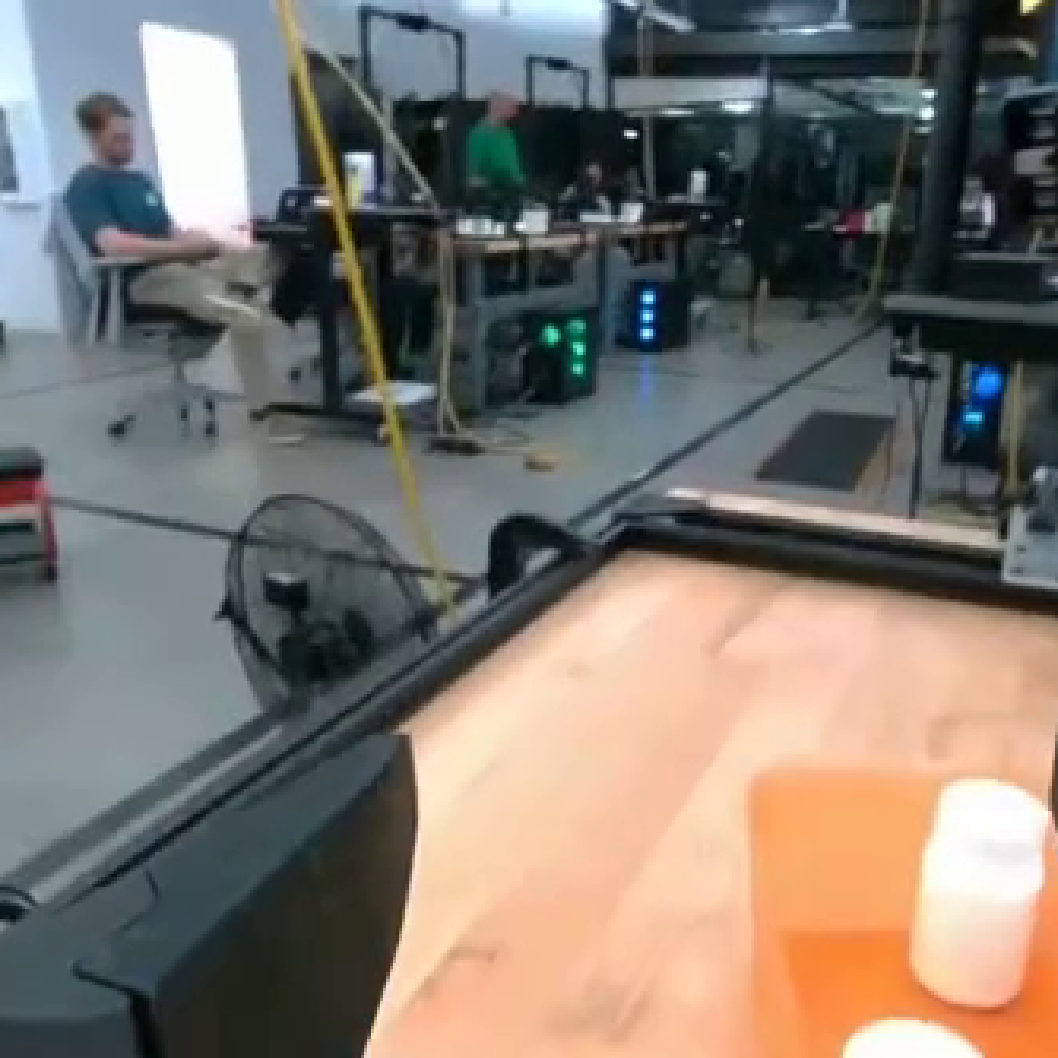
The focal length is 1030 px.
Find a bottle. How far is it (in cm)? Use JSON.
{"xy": [986, 844], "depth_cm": 33.9}
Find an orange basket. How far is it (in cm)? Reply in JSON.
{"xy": [837, 818], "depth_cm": 37.7}
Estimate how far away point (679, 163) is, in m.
5.301
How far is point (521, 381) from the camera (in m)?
4.956
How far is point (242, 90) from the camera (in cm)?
536.2
